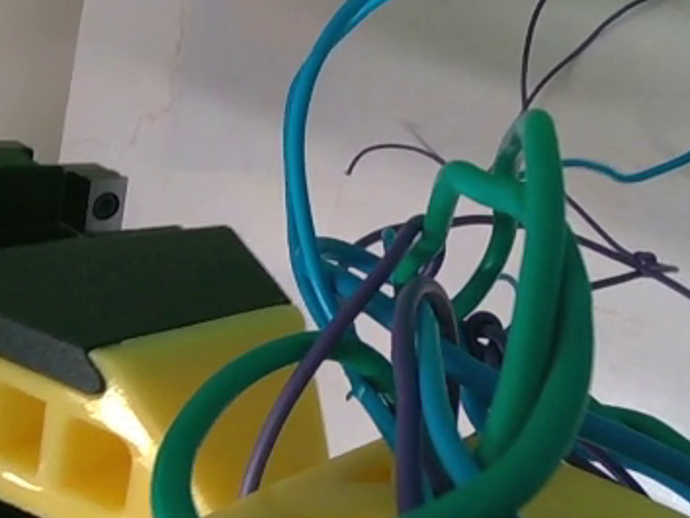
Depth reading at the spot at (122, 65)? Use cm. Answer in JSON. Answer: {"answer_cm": 61.3}
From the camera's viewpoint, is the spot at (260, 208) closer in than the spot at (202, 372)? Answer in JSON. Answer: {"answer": false}
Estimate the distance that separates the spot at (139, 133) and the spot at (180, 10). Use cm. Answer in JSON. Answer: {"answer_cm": 9.9}
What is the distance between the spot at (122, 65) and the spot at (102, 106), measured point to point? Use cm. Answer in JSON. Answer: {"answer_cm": 4.7}
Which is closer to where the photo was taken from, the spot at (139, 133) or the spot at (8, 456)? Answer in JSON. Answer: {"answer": "spot at (8, 456)"}
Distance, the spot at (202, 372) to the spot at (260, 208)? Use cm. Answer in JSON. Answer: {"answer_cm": 34.9}
